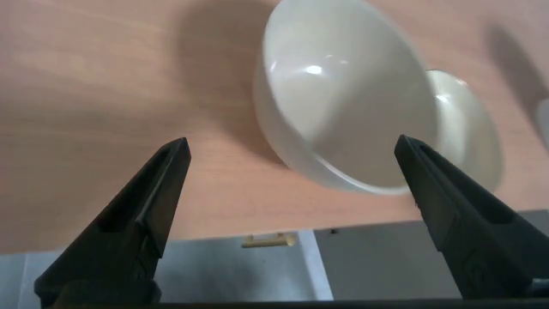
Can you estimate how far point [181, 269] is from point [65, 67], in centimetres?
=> 78.5 centimetres
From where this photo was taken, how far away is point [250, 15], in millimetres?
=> 223 millimetres
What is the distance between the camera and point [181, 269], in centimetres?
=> 81.6 centimetres
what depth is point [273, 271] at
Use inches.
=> 37.0 inches
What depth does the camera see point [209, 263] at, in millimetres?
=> 856 millimetres
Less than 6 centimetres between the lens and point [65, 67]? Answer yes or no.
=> no
